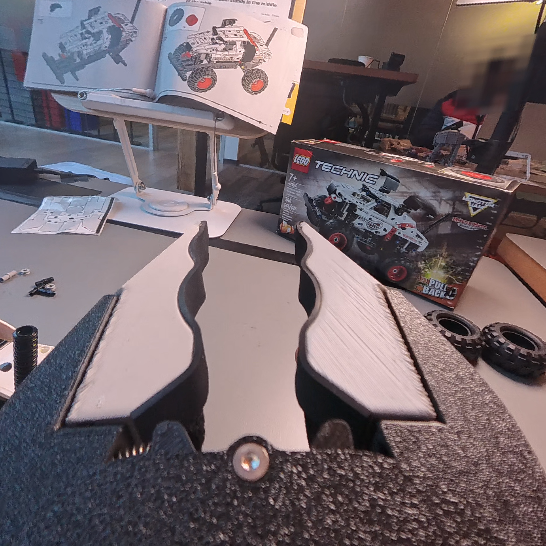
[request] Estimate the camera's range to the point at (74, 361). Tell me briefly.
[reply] From the viewpoint of this photo, the point at (74, 361) is 7.1 centimeters away.
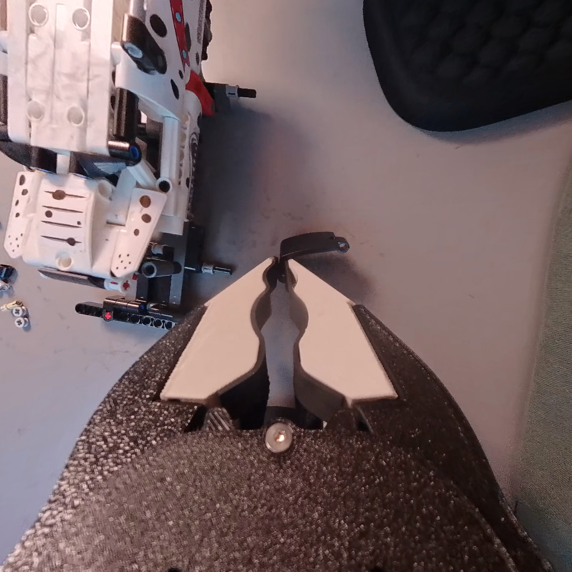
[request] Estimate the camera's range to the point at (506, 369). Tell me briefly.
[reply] From the viewpoint of this photo, the point at (506, 369) is 15.5 centimeters away.
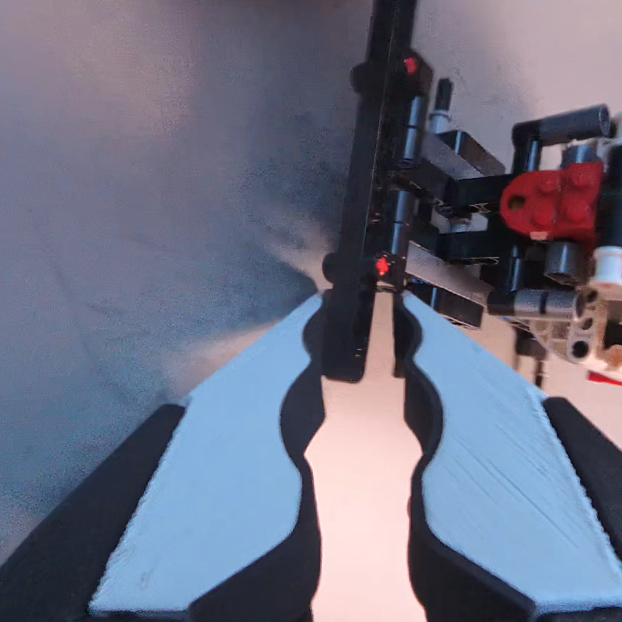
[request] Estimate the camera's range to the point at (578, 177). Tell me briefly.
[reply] From the viewpoint of this photo, the point at (578, 177) is 12.2 centimeters away.
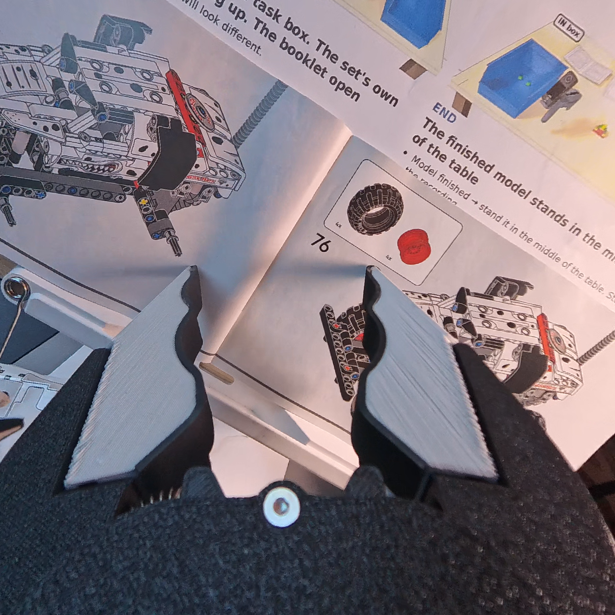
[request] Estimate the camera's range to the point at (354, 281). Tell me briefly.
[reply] From the viewpoint of this photo, the point at (354, 281) is 14.8 centimeters away.
